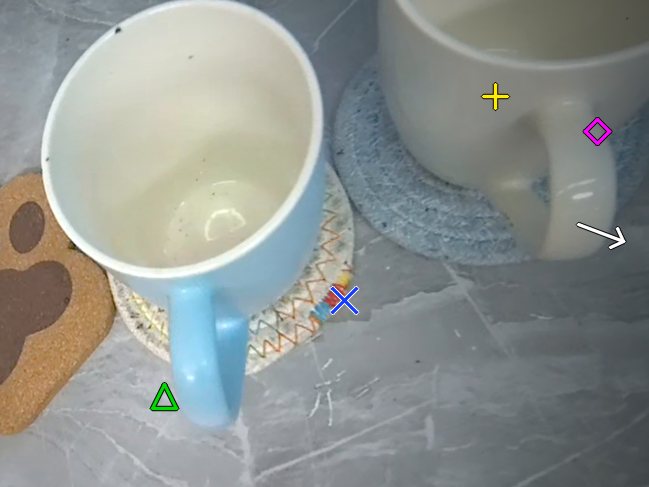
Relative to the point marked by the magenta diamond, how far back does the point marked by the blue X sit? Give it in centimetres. 9 centimetres
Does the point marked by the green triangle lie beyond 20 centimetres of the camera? yes
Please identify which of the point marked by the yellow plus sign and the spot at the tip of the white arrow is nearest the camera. the point marked by the yellow plus sign
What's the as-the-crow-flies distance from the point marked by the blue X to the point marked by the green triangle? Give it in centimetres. 8 centimetres
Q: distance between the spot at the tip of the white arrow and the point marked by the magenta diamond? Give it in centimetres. 10 centimetres
